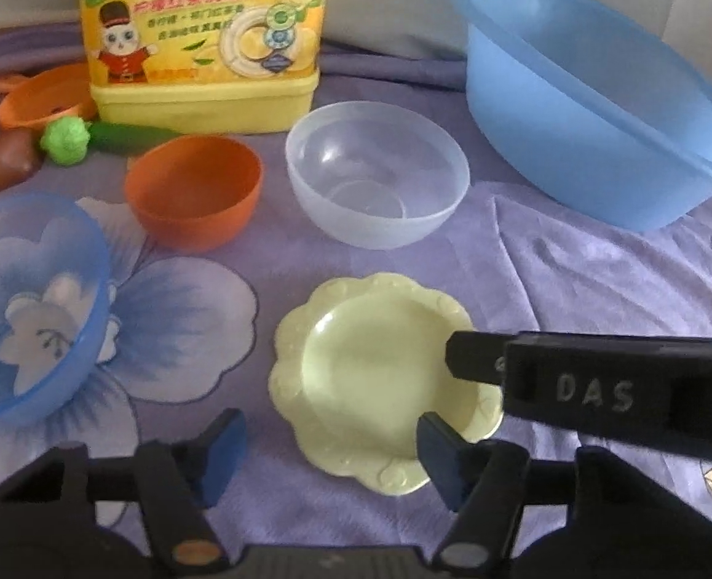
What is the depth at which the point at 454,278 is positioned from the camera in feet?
0.750

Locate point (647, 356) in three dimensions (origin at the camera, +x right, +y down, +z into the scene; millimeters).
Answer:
(56, 12, 74)

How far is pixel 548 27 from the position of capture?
352 millimetres

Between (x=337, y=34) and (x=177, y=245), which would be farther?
(x=337, y=34)

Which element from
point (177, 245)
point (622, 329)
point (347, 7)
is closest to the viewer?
point (177, 245)

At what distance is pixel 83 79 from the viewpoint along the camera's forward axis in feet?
0.928

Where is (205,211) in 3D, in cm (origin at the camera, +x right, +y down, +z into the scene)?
(-7.5, -4.0, 22.0)

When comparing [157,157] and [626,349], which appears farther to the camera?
[157,157]

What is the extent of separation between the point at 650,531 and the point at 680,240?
0.323 meters

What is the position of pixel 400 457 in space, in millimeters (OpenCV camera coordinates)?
(17, 63, 163)

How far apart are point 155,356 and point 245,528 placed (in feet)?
0.262

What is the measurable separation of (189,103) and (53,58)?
0.169 metres

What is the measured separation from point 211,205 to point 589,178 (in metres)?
0.220

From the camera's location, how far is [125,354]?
174mm

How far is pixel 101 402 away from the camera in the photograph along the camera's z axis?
15.8 cm

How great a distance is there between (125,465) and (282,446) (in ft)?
0.278

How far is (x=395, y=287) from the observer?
210mm

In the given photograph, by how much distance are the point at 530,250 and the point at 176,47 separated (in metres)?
0.233

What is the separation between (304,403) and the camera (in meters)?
0.168

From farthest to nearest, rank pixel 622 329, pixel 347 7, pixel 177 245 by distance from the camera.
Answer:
pixel 347 7 > pixel 622 329 > pixel 177 245

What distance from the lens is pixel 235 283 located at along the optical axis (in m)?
0.204

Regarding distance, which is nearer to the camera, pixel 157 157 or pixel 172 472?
pixel 172 472

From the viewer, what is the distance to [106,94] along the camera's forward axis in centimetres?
23.3
